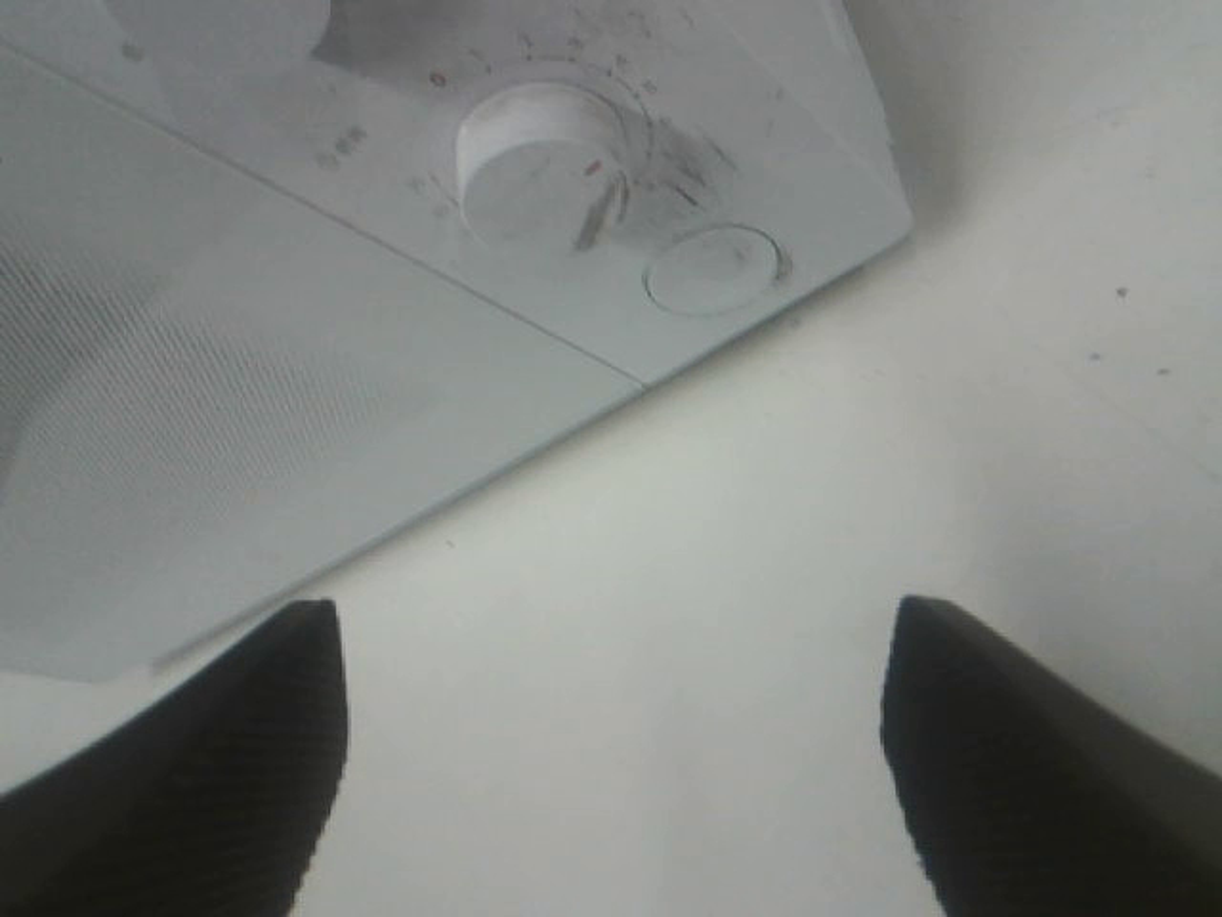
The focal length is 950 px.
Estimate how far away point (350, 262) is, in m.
0.23
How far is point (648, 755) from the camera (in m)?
0.27
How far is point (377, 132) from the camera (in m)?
0.20
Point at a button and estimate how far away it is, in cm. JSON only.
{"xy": [716, 268], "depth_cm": 25.0}
